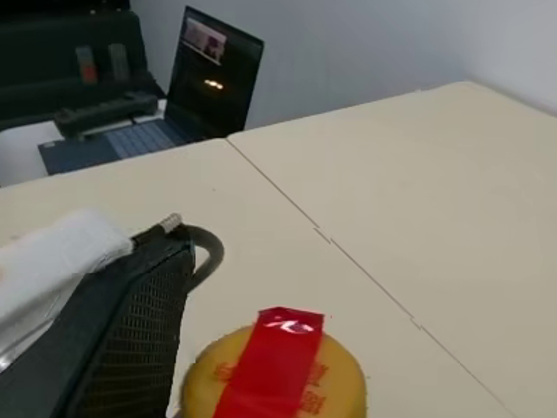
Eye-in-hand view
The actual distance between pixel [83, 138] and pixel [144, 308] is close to 39.0 inches.
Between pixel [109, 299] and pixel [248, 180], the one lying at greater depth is pixel [248, 180].
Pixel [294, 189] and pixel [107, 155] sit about 19.9 inches from each other.
